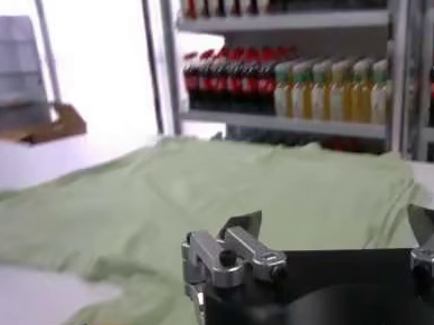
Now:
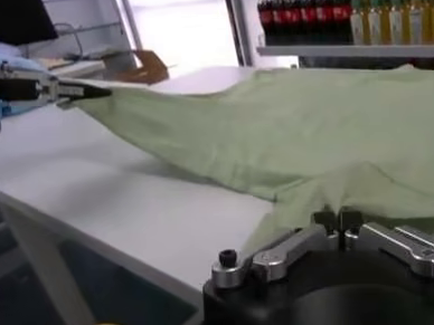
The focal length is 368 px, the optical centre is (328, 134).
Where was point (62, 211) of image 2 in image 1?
out of view
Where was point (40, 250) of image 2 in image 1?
out of view
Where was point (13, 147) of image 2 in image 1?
out of view
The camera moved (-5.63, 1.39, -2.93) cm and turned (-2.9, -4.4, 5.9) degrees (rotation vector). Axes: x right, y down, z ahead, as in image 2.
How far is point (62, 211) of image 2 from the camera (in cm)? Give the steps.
Match in image 1: out of view, so can't triangulate
Depth ≈ 42.5 cm
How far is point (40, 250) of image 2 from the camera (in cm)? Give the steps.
Match in image 1: out of view, so can't triangulate
Depth ≈ 66.4 cm
